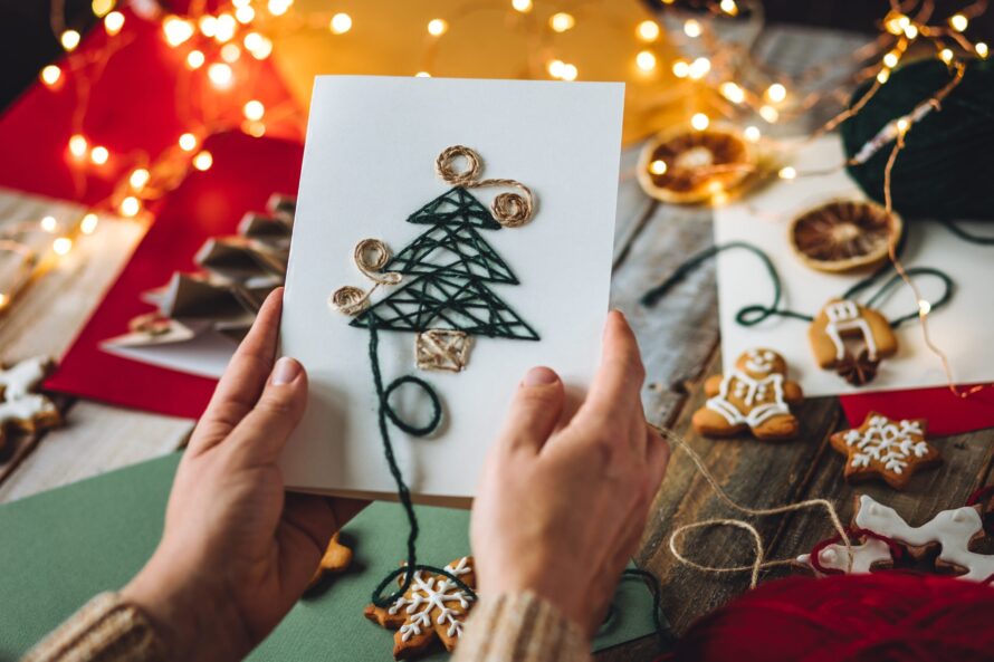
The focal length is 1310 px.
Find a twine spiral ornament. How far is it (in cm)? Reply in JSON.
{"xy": [471, 180], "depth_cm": 59.4}
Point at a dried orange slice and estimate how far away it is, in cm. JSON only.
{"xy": [694, 164], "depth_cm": 79.9}
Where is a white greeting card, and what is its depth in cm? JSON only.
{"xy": [381, 201], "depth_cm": 59.7}
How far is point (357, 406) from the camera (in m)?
0.574
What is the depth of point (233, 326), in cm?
70.7
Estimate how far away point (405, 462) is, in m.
0.567
